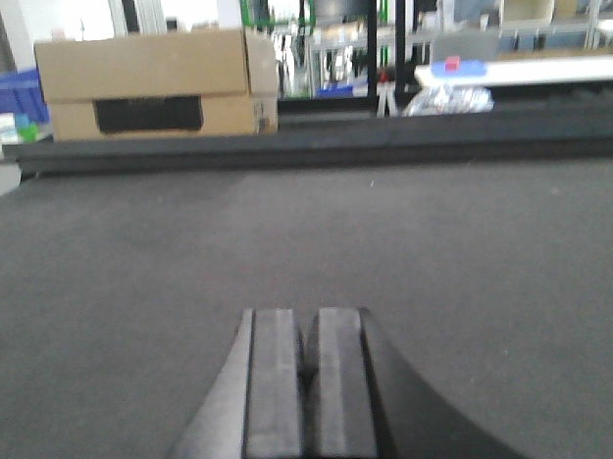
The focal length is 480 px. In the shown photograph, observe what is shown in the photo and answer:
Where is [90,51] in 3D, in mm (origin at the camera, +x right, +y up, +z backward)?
(-462, 382, -1035)

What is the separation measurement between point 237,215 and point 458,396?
0.50 metres

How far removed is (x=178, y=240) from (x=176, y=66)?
45.1 cm

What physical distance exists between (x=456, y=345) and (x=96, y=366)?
36.3cm

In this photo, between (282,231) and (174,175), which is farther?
(174,175)

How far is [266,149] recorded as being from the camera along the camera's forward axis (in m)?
1.04

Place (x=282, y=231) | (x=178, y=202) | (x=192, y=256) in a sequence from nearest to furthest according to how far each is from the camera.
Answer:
(x=192, y=256)
(x=282, y=231)
(x=178, y=202)

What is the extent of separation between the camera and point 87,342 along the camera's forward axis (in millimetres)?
542

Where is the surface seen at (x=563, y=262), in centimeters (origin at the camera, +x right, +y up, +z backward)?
(31.5, -4.0, -60.4)

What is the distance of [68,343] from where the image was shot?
0.54 meters

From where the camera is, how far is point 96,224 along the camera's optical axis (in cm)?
85.4

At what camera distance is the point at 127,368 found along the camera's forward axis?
1.633 ft

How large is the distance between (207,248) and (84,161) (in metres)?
0.57

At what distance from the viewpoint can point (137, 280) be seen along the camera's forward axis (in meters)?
0.66

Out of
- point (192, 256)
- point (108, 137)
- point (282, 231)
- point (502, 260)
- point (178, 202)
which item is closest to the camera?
point (502, 260)

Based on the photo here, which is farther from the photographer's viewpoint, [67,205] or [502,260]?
[67,205]

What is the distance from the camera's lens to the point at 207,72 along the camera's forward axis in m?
1.01

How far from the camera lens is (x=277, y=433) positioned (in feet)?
0.26

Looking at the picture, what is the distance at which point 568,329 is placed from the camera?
49.1cm

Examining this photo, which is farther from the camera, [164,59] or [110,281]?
[164,59]

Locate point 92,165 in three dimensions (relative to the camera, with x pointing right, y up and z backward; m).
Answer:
(-0.495, 0.149, -1.126)

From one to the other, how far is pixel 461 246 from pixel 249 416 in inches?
24.40

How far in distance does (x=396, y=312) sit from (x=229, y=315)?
0.622 feet
